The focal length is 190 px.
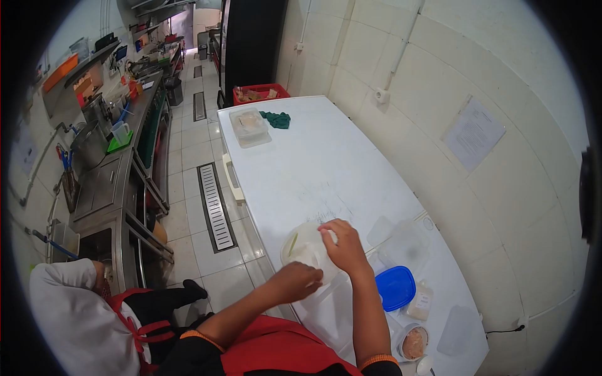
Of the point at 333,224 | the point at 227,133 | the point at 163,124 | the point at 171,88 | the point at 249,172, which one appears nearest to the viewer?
the point at 333,224

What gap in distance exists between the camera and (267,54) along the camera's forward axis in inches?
77.32

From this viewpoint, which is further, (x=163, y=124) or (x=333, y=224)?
(x=163, y=124)

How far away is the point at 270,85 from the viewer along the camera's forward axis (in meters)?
2.23

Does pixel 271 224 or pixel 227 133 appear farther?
pixel 227 133

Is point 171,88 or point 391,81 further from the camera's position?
point 171,88

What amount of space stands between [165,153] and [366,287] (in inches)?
93.81

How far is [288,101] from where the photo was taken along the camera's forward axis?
1.25 meters

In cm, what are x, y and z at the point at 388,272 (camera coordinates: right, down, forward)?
(30.9, 27.1, 59.5)

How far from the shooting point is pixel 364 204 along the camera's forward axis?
0.83 metres

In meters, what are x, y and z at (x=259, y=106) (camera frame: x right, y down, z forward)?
(-0.272, -0.586, 1.157)

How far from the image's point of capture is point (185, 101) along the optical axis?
2.81m

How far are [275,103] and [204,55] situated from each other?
653.4cm

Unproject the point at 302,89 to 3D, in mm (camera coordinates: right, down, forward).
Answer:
(13, -1049, 1703)

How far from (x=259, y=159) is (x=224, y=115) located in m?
0.41

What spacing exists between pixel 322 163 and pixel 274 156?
23.3 centimetres

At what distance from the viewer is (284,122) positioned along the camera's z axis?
1.06 m

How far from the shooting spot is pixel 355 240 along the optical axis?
38.9cm

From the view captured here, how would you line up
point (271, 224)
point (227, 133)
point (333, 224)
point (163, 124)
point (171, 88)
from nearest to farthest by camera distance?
point (333, 224), point (271, 224), point (227, 133), point (163, 124), point (171, 88)

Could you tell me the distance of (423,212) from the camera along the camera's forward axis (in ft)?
2.87

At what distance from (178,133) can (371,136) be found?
2.55 metres

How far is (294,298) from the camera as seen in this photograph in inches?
14.29

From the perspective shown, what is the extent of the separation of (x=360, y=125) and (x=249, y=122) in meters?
0.77
